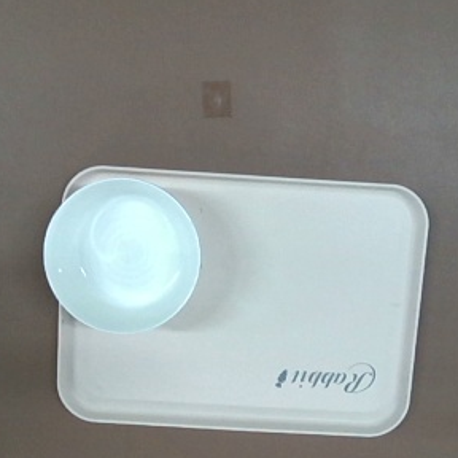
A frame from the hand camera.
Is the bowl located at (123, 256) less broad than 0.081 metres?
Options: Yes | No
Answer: No
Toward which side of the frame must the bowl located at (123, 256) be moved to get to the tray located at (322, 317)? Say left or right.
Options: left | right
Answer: right
